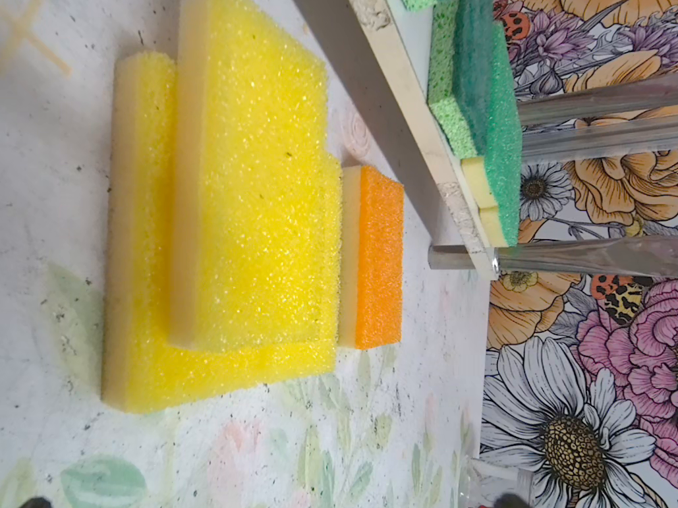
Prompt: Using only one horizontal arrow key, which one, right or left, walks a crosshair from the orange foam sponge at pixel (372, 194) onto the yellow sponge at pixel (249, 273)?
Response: left

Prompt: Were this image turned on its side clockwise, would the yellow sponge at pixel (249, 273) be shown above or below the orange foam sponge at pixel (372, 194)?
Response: above

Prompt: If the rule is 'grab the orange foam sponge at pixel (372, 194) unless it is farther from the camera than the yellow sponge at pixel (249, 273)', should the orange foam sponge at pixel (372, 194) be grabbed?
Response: no

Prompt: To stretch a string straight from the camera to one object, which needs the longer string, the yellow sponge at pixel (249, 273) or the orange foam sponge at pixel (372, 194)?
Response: the orange foam sponge

